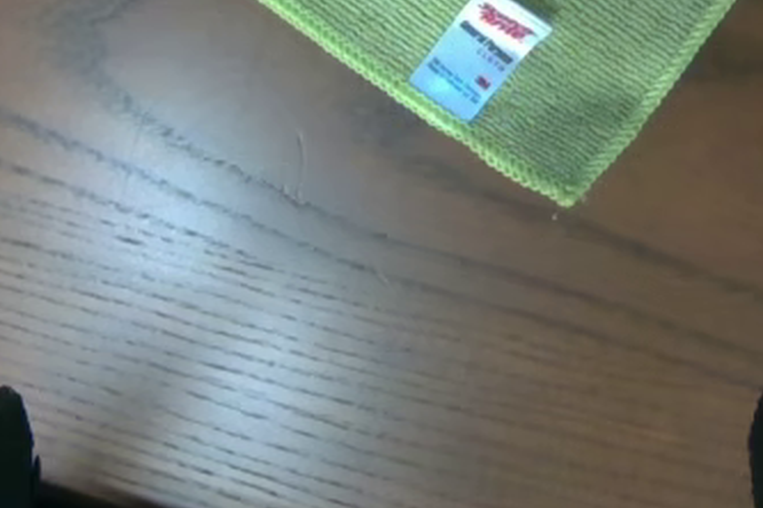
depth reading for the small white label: 0.21 m
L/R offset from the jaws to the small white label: 0.03 m to the right
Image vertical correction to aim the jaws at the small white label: up
